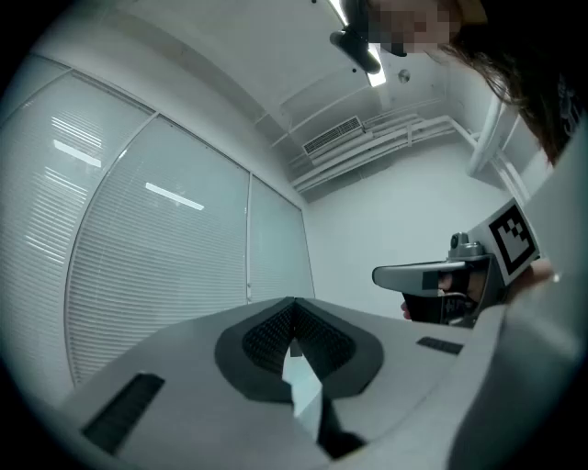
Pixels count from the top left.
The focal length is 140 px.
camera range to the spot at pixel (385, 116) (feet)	4.7
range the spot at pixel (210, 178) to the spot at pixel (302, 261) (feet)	4.3
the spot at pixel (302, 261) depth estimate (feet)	5.6
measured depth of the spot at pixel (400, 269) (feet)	0.4
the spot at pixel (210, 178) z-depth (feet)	3.1
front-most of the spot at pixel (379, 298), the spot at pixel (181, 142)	spot at pixel (181, 142)
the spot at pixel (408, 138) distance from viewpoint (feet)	4.3
